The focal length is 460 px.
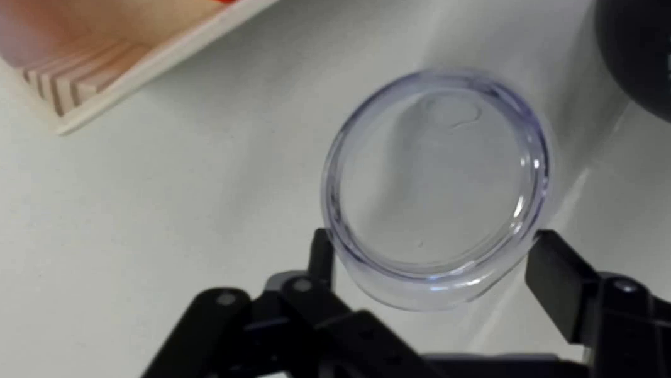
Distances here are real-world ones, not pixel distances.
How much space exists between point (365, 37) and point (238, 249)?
114mm

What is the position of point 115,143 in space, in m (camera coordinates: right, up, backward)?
(-0.091, 0.019, -0.194)

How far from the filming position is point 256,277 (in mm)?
234

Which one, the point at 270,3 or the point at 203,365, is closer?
the point at 203,365

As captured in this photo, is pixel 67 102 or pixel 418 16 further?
pixel 418 16

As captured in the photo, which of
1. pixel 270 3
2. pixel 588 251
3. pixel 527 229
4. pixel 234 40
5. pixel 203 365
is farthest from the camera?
pixel 588 251

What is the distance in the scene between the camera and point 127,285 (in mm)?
225

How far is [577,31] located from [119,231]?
0.222 meters

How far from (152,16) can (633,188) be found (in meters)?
0.246

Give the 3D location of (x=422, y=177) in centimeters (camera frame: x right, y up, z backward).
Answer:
(4.2, 0.5, -22.1)

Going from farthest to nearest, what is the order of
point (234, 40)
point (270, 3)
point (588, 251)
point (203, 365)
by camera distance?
point (588, 251) > point (234, 40) > point (270, 3) > point (203, 365)

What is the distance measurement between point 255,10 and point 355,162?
0.331 feet

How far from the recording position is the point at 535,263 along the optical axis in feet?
0.512

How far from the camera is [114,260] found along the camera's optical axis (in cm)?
21.8

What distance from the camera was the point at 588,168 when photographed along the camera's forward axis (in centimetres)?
23.4

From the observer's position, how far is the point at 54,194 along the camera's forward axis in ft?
0.653

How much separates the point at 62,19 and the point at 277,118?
0.269ft

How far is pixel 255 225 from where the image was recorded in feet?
0.723

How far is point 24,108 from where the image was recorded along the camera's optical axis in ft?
0.599

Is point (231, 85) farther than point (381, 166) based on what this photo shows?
No

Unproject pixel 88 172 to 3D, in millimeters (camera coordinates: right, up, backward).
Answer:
(-104, 7, -197)

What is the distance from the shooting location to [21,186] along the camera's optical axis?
196mm

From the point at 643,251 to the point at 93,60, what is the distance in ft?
0.962
